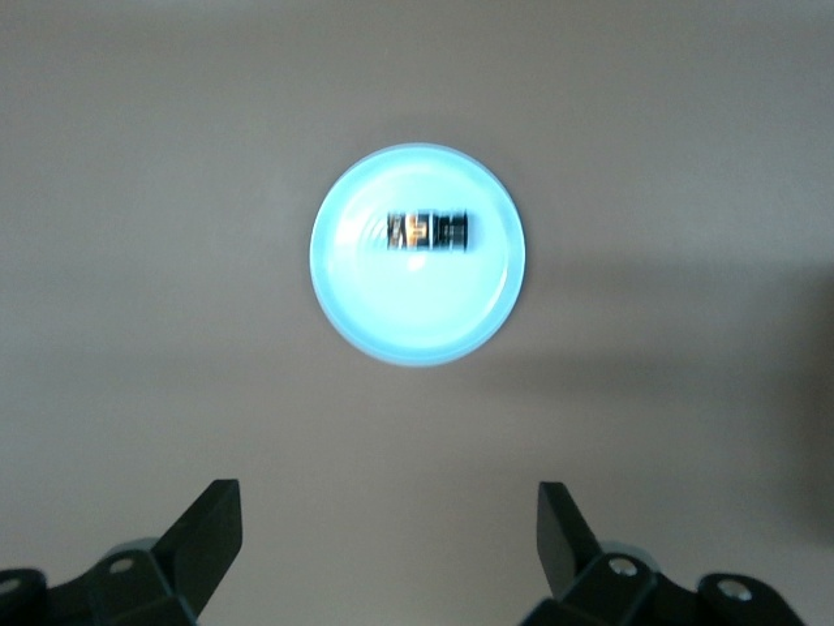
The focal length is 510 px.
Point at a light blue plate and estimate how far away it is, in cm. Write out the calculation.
Location: (412, 307)
Edge pixels: (417, 144), (417, 365)
Apparent size = 365 − 144 = 221 px
Real size ≈ 19.0 cm
Distance = focal length × real size ÷ apparent size = 510 × 19.0 ÷ 221 = 43.8 cm
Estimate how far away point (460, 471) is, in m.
0.473
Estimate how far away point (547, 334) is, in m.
0.448
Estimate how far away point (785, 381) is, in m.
0.434
